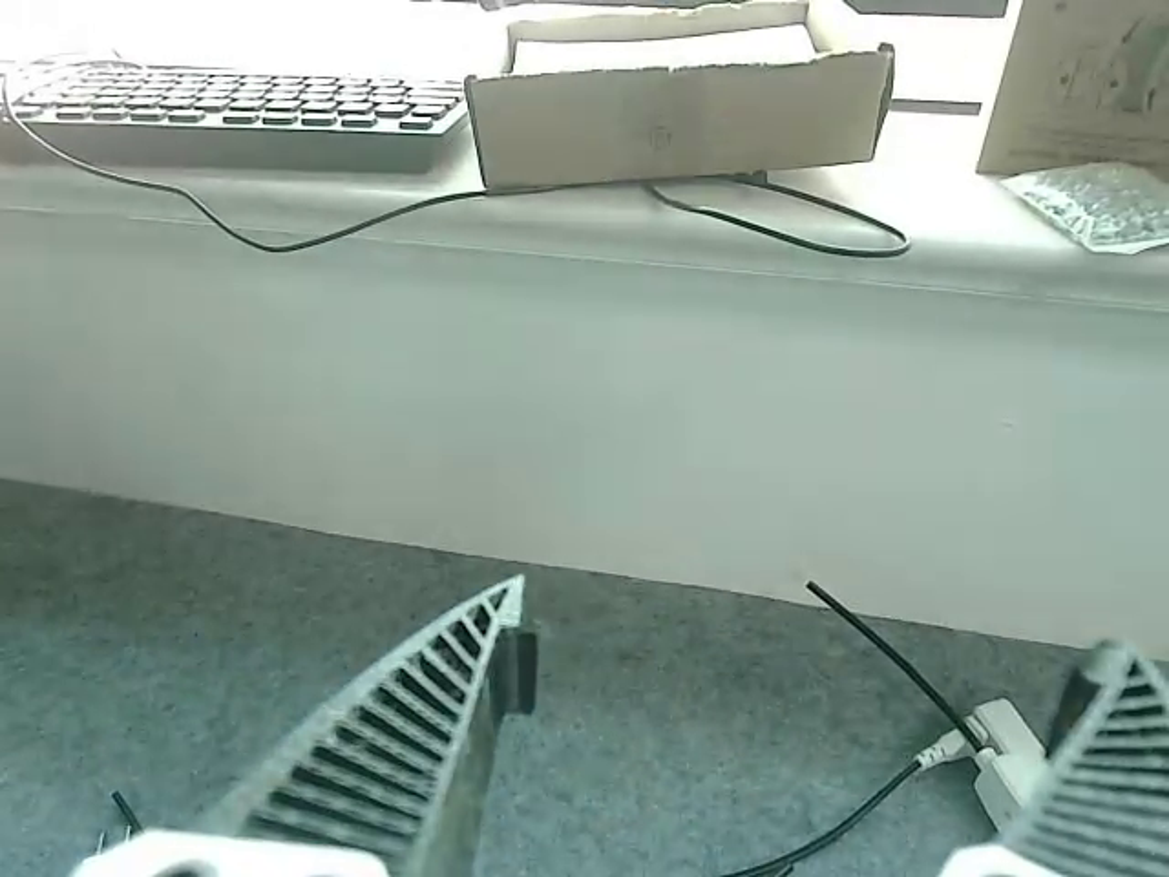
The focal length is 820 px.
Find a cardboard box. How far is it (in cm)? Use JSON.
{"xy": [676, 110], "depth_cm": 36.7}
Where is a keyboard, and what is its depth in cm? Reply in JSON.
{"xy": [240, 94], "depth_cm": 44.1}
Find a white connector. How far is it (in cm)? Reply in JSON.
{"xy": [1005, 770], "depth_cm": 41.1}
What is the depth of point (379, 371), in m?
0.497
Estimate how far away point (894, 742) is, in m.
0.463
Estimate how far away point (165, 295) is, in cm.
49.6
